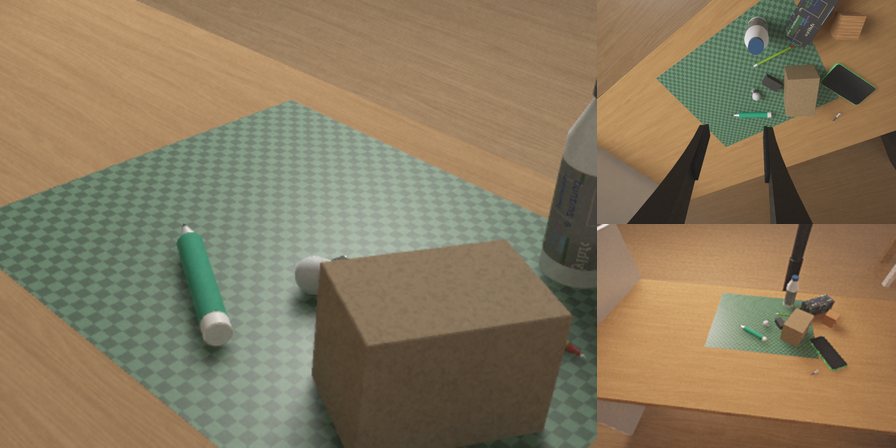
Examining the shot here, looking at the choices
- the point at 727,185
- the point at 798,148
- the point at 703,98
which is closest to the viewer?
the point at 703,98

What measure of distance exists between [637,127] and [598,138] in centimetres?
20.3

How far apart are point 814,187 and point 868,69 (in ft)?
5.65

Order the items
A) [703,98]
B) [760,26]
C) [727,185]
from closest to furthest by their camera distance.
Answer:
1. [760,26]
2. [703,98]
3. [727,185]

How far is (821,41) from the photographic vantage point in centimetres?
47.9

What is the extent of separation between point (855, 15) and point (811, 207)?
7.493ft

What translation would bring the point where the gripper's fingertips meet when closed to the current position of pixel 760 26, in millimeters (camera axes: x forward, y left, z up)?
(249, -35, 183)

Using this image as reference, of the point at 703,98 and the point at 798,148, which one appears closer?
the point at 703,98

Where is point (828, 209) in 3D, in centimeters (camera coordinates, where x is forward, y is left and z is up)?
(220.1, -95.6, -114.1)

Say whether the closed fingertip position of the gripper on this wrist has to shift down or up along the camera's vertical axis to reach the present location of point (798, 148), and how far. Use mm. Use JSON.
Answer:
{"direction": "down", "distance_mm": 127}

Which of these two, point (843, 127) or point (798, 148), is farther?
point (798, 148)

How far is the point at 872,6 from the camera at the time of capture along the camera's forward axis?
426mm

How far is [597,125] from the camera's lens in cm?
71.8

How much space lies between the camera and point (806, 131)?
664 mm

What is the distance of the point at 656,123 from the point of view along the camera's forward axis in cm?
69.0

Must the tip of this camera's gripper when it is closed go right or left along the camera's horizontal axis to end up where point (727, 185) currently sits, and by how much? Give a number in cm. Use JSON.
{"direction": "left", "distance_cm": 8.6}

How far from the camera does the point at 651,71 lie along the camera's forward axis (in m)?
0.56

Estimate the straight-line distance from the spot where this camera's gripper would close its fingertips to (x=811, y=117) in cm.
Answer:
54.6

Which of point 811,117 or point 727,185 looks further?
point 727,185

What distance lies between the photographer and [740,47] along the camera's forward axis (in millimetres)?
502

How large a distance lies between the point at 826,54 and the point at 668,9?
0.93 metres

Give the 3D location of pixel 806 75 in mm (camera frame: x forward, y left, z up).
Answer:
(469, -148, 91)

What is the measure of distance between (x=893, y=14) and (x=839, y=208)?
2.29 meters

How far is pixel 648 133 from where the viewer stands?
28.57 inches

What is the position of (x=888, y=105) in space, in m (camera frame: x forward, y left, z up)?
(0.580, -0.435, 0.019)

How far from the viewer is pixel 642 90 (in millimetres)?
606

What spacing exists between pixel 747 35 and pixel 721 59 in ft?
0.55
